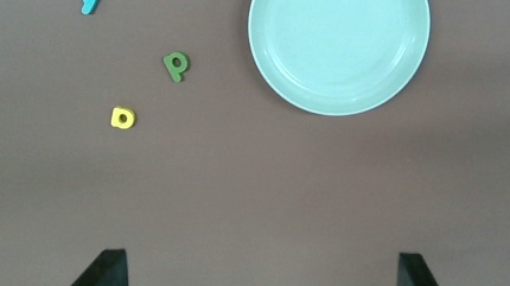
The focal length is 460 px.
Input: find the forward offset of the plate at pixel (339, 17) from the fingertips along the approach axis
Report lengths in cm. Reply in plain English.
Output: 36.8 centimeters more.
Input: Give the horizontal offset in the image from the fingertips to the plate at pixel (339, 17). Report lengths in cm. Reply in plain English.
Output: Should be 6.2 centimeters to the right.
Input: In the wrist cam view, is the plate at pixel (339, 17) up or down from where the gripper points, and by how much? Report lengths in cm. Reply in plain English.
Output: About 10.6 centimeters up.
